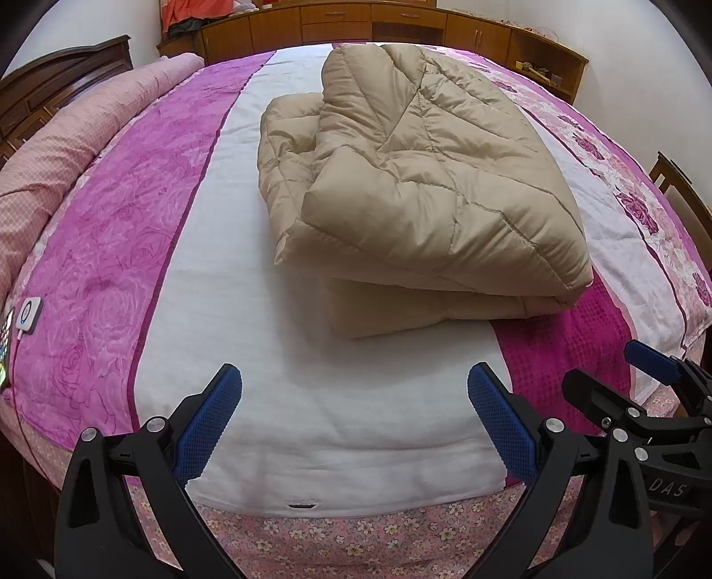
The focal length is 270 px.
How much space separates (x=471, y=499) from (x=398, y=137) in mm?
263

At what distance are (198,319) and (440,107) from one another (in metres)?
0.260

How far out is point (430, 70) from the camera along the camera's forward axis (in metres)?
0.171

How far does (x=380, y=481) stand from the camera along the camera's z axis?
0.152 m

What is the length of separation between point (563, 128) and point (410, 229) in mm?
710

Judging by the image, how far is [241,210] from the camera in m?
0.280

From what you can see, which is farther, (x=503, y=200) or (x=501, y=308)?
(x=501, y=308)

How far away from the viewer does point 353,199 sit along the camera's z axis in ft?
0.362

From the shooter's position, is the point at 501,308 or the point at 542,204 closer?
the point at 542,204

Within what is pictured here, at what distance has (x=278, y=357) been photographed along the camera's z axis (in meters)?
0.191

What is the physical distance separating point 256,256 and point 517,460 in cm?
24.4

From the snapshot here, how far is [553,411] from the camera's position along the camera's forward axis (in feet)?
0.520

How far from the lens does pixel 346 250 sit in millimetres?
117

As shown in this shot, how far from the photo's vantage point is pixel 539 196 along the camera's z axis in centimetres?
13.2

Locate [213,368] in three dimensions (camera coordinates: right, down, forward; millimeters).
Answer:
(-106, 58, 184)

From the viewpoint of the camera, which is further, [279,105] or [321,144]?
[279,105]

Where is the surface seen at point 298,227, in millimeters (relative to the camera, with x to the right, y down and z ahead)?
(-24, -28, 114)

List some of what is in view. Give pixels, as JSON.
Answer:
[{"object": "pink bolster", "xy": [66, 142]}, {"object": "chair", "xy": [681, 187]}, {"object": "bed", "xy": [111, 267]}]
